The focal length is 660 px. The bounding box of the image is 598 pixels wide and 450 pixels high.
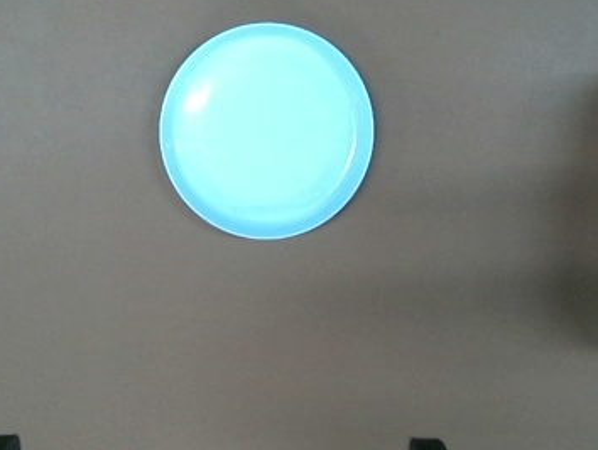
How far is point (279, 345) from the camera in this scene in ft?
2.01

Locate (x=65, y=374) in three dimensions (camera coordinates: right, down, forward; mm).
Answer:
(-222, 142, 607)

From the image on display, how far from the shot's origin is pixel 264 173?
58.5cm

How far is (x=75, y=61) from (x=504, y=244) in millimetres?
420

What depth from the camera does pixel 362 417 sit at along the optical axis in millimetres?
627

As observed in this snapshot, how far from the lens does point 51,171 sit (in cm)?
57.9

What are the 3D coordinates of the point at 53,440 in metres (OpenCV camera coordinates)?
(-0.238, 0.208, 0.615)

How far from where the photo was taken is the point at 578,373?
63.2cm

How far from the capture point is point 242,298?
60.5 cm

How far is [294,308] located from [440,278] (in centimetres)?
13.7

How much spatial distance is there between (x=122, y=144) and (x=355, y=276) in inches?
9.58

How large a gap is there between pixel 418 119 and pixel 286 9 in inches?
5.94

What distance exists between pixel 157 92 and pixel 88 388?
0.28 metres

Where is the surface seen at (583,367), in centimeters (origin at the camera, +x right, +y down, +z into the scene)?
(26.7, 13.4, 63.1)

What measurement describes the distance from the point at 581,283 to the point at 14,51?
555 millimetres

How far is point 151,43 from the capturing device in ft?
1.86

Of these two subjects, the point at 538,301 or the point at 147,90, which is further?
the point at 538,301

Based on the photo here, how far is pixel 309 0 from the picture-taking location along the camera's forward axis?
1.874 ft

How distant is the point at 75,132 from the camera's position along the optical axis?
0.58 metres

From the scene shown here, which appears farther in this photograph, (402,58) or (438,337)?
(438,337)
